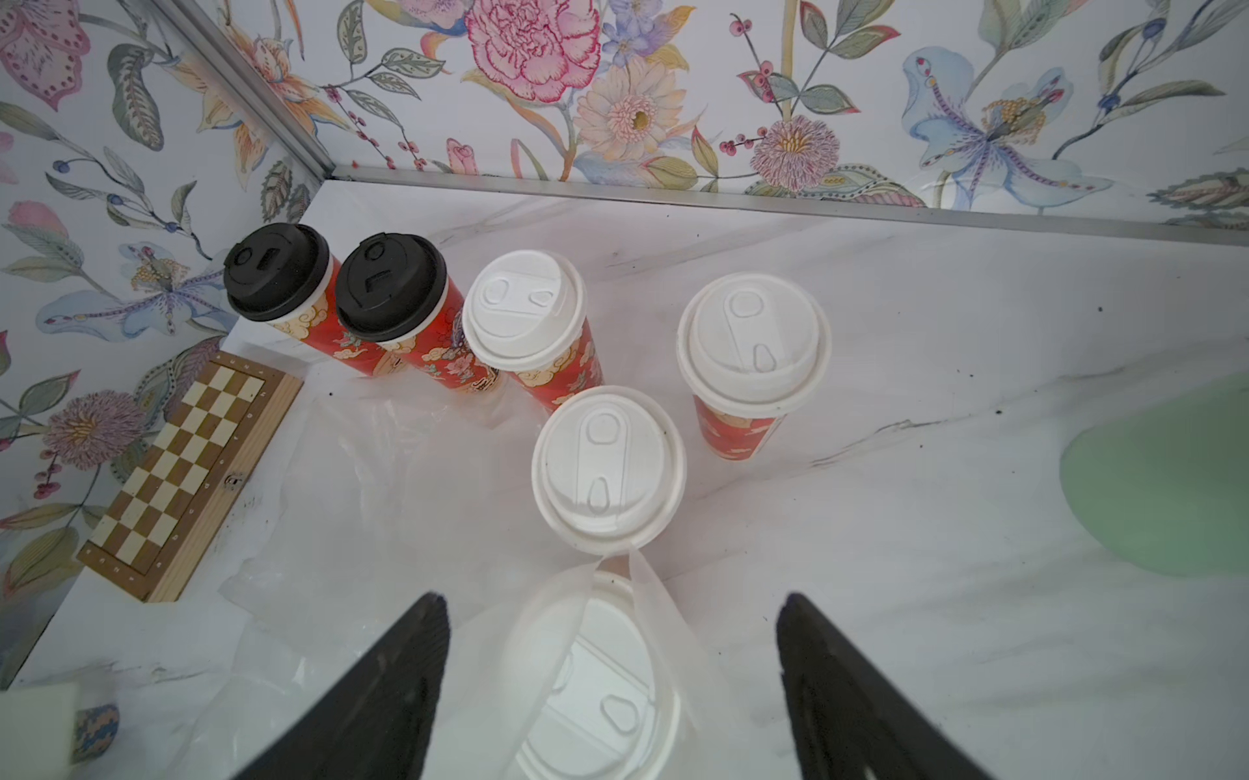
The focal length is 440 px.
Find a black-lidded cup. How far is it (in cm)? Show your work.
Location: (276, 270)
Edge pixels: (297, 339), (335, 257)
Size in pixels = √((335 − 297)² + (339 − 257)²) = 90 px
True size ≈ 7.7 cm
Distance = focal length × true size / size in pixels = 440 × 7.7 / 90 = 37.6 cm
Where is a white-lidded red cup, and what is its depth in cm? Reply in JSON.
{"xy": [522, 311], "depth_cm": 28.9}
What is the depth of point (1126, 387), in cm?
36.3
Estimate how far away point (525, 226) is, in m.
0.568
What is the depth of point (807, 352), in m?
0.238
